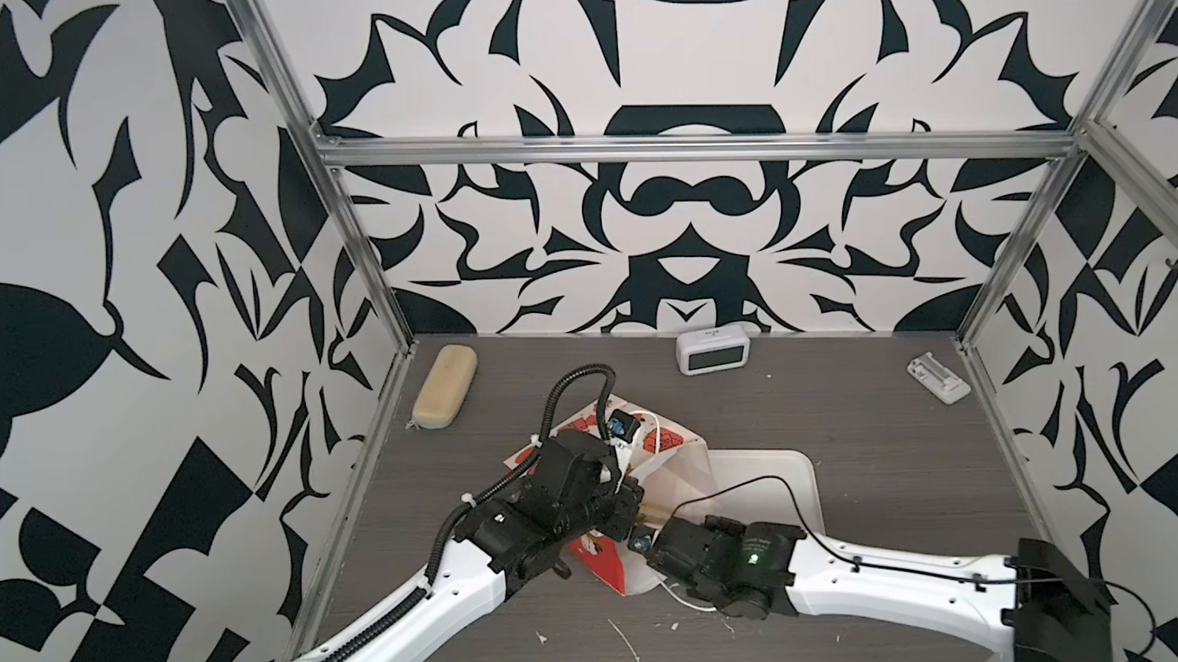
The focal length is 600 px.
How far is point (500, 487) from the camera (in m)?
0.602
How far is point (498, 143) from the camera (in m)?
0.961
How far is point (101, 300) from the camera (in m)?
0.600
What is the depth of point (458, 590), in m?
0.499
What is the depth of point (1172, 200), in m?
0.773
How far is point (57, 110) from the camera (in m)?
0.553
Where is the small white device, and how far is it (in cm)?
(930, 371), 116.2 cm
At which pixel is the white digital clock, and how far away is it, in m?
(708, 351), 1.130 m
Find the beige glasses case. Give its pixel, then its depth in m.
(442, 392), 1.103 m
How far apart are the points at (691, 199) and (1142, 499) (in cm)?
81.3
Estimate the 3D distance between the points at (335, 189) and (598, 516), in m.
0.745
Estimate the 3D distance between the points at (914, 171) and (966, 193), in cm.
10.6
